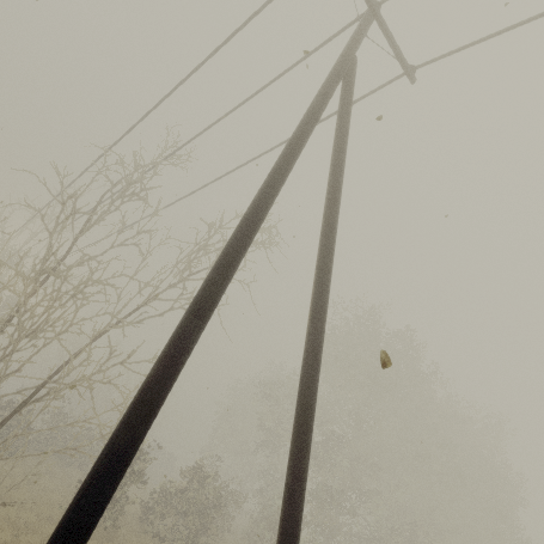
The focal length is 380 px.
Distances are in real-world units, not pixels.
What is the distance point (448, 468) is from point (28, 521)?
964 inches

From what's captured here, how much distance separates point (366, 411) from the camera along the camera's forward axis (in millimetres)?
30769

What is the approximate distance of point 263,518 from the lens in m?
25.6

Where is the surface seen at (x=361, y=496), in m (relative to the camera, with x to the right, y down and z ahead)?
(5.37, 13.35, 23.40)

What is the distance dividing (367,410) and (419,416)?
3609 mm

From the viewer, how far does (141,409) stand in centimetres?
332

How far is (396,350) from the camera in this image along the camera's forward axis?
89.0 feet

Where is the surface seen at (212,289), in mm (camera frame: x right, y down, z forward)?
(-606, 171, 3904)

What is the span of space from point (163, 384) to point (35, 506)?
54.3 ft

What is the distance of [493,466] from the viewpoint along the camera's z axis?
27.2 meters

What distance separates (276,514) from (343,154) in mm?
23407

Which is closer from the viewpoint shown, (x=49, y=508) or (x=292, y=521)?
(x=292, y=521)

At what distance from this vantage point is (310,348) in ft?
16.0

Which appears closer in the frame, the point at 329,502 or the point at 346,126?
the point at 346,126

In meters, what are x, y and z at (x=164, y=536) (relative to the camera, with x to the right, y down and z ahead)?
(-4.74, 11.61, 17.35)

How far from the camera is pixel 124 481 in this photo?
16002 mm

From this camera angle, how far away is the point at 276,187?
465 centimetres

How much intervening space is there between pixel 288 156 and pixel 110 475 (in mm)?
3881

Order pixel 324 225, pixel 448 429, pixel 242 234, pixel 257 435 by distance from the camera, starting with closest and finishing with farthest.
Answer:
1. pixel 242 234
2. pixel 324 225
3. pixel 448 429
4. pixel 257 435

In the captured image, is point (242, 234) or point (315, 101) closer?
point (242, 234)

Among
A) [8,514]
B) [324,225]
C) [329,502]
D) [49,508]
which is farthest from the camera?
[329,502]

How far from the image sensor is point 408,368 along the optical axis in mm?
26485

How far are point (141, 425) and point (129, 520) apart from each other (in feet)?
65.1
